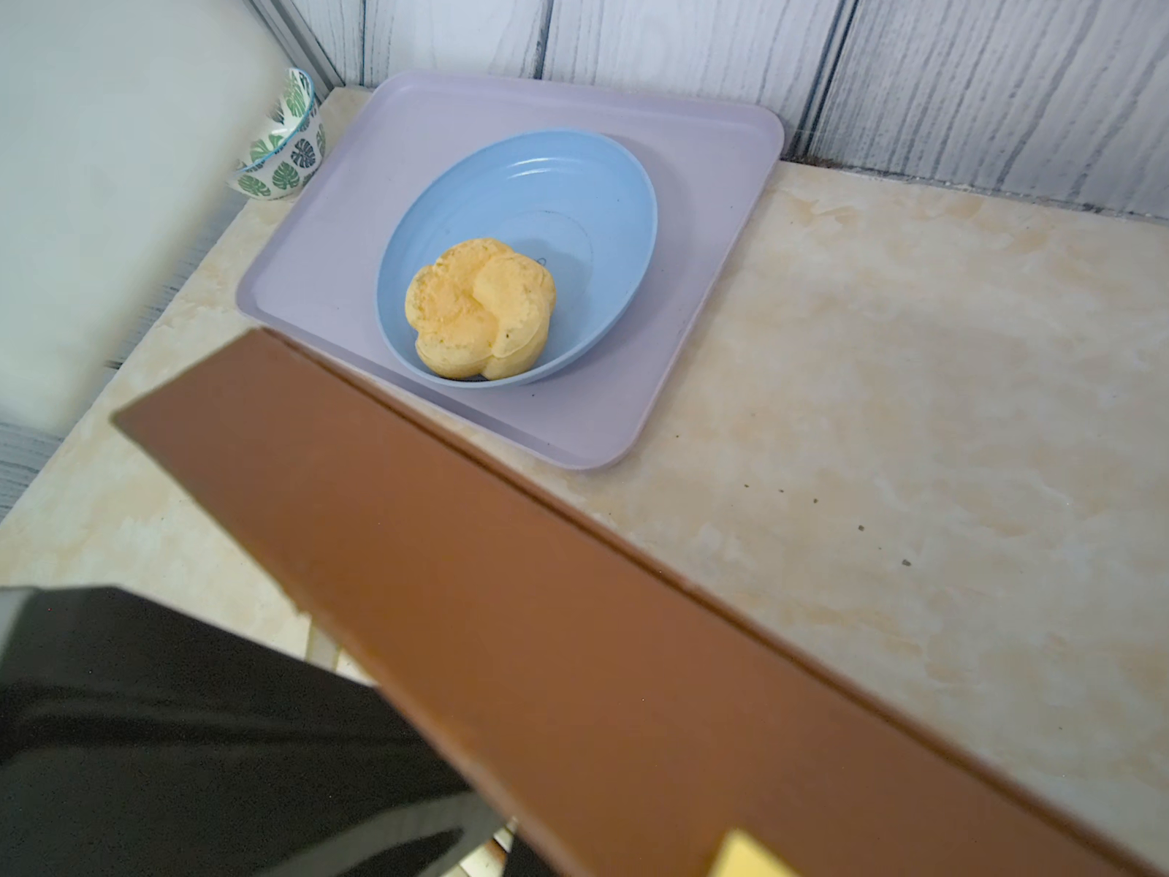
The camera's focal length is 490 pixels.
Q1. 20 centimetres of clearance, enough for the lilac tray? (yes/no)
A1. no

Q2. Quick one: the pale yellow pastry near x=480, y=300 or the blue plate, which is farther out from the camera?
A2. blue plate

